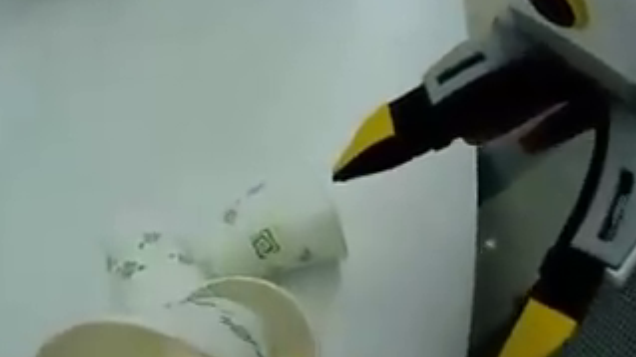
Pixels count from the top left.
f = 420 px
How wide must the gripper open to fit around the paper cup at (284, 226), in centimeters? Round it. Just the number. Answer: 6
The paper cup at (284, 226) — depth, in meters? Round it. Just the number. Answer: 0.26
